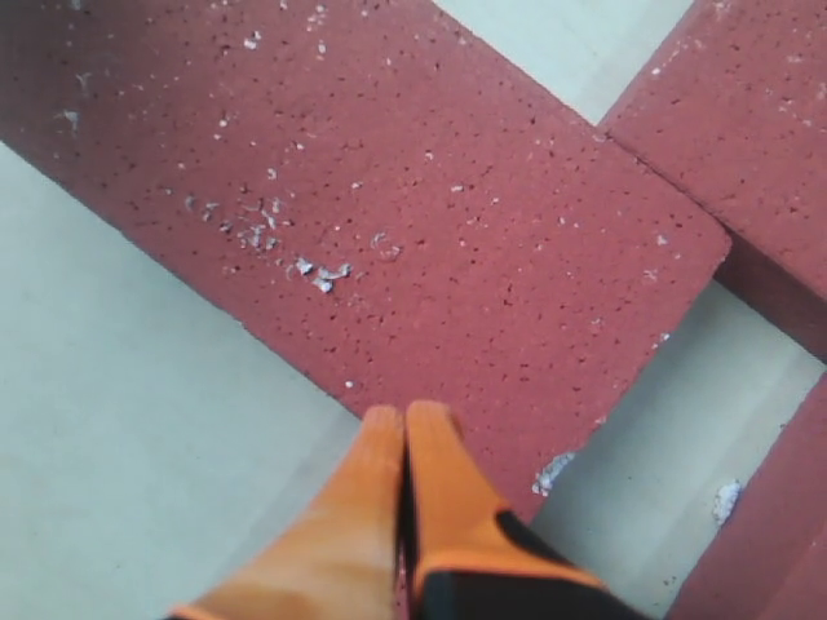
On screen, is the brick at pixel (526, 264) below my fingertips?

no

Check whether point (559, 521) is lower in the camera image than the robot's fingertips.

yes

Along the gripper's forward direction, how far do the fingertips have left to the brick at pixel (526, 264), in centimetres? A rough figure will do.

roughly 9 centimetres

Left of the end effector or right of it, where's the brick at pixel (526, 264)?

right

